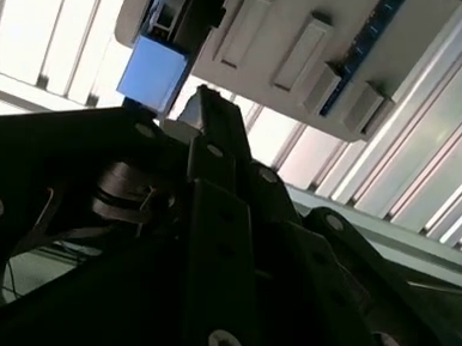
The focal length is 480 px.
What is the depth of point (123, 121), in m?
0.11
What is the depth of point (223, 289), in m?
0.07
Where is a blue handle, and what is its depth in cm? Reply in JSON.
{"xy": [152, 71], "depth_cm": 18.8}
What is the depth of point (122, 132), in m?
0.11
